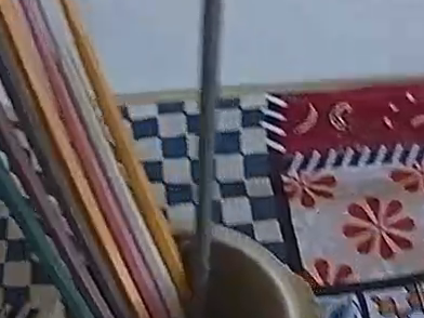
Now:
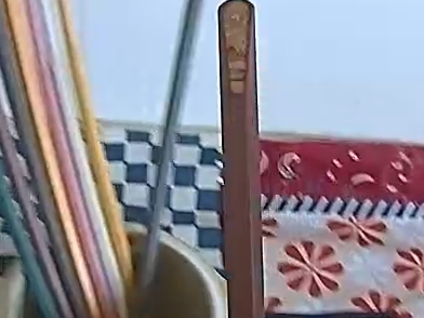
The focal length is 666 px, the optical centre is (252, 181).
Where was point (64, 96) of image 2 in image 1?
[77, 88]
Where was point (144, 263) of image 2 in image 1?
[198, 265]
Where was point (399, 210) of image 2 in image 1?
out of view
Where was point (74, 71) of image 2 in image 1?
[84, 57]
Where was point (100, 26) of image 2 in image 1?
out of view
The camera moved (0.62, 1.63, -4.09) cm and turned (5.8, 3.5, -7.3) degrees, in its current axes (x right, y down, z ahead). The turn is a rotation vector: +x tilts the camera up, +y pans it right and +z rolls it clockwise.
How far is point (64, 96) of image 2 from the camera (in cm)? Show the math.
Match in image 1: (77, 88)
Lens distortion: too large to triangulate
Depth ≈ 25.5 cm
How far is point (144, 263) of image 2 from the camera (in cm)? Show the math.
Match in image 1: (198, 265)
Lens distortion: small
With the camera's turn undone = (198, 265) rotated by (-5.8, -3.5, 7.3) degrees = (141, 325)
Disparity in y = 325 − 263 = 62 px
Pixels from centre = 325 − 181 = 144 px
Depth = (focal length × move down − pixels from centre × move ahead) / disparity = (666 × 1.63 − 144 × (-4.09)) / 62 = (1085.58 − (-588.96)) / 62 = 1674.54 / 62 = 27.0 cm
